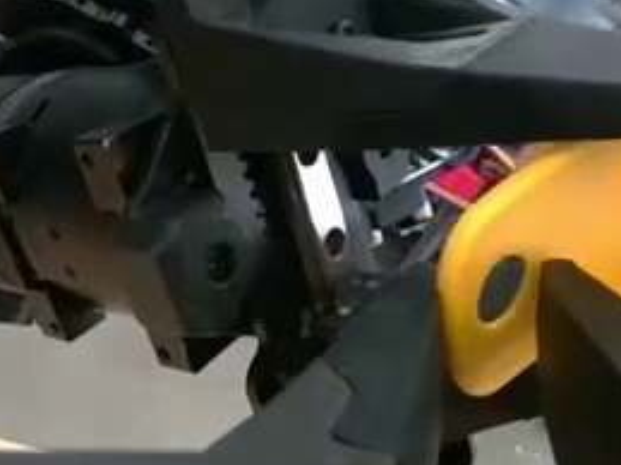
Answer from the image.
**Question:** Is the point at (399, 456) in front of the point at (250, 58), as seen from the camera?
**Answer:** yes

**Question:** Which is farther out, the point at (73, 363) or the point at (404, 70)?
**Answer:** the point at (73, 363)

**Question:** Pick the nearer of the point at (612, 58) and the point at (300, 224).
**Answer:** the point at (612, 58)

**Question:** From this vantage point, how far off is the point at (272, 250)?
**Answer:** 15.3 centimetres

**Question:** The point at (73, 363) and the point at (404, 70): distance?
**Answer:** 241.9 centimetres

